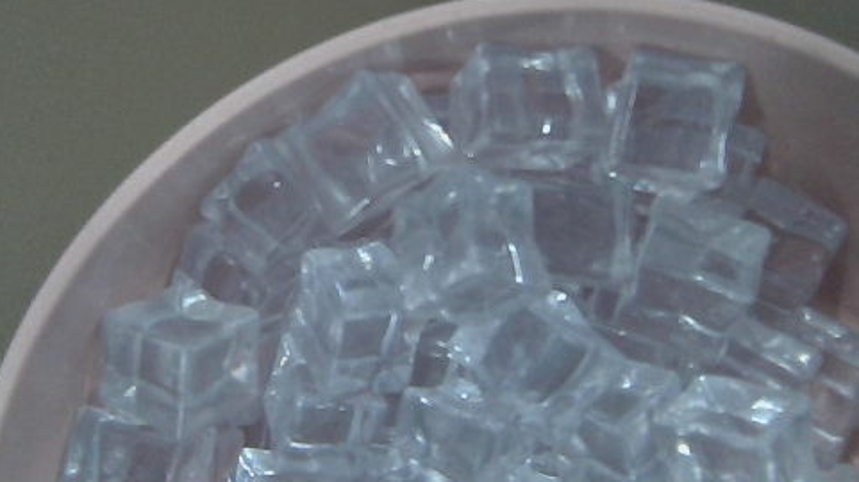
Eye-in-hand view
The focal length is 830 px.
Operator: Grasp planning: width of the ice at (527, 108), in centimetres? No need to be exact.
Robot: 3 centimeters.
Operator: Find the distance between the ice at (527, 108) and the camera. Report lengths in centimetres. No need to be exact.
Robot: 16 centimeters.
